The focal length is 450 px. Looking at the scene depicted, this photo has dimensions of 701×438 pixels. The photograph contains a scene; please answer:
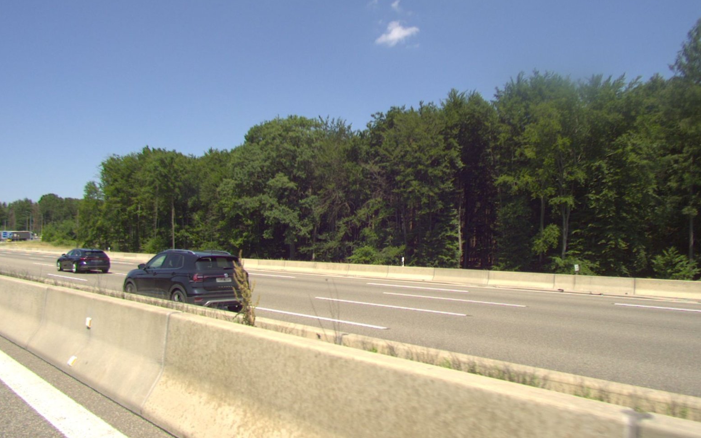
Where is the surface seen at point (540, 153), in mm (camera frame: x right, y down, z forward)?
(19538, -6500, 46407)

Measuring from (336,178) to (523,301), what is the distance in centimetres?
4809

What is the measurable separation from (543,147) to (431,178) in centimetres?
1447

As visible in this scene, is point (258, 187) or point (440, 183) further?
point (258, 187)

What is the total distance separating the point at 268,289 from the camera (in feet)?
29.6

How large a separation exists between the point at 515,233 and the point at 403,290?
115 ft

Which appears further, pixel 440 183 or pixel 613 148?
pixel 440 183

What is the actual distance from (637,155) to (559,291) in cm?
3204

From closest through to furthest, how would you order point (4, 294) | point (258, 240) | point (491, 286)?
point (4, 294) < point (491, 286) < point (258, 240)

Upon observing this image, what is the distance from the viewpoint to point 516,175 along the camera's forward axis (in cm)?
5013

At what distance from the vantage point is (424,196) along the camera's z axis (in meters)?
55.2

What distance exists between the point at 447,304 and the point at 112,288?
43.9ft

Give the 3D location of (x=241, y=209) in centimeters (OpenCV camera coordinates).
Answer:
(-1575, -129, 6565)

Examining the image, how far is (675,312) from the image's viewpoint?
13823 millimetres

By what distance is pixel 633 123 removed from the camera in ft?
149

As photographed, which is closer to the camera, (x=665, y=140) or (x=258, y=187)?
(x=665, y=140)

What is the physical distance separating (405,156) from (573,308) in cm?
4340

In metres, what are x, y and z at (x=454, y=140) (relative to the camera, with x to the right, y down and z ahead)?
(13.44, -9.86, 58.72)

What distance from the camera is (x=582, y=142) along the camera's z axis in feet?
158

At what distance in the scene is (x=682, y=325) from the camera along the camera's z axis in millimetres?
11237

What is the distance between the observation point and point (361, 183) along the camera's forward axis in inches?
2490

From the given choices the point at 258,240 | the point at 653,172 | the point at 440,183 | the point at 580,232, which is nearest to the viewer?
the point at 653,172

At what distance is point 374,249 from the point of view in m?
60.1
